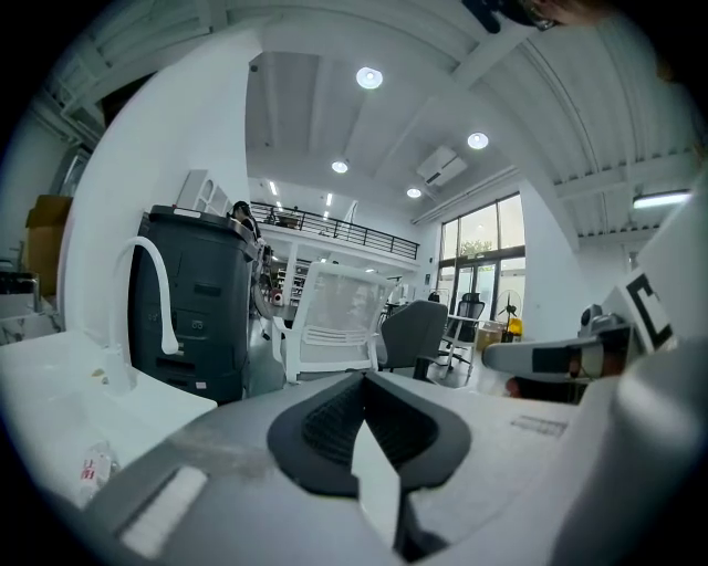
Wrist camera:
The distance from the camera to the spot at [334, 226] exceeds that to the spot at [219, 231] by 5286mm.
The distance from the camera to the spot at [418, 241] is 6410mm.
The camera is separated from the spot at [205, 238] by 549mm.
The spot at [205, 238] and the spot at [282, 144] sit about 6061mm from each other.
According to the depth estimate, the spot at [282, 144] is 4212mm from the camera.
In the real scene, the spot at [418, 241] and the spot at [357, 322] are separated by 6440mm, point to point.
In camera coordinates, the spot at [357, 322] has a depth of 817mm.
